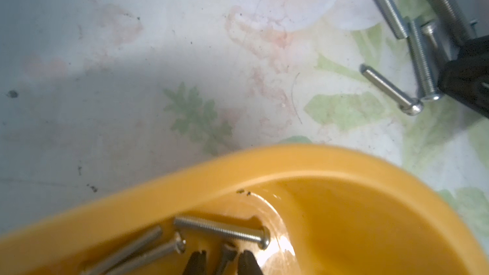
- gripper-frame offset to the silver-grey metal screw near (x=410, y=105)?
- right by 9.9 cm; up by 4.6 cm; forward by 4.6 cm
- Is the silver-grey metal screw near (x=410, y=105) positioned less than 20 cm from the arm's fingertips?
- yes
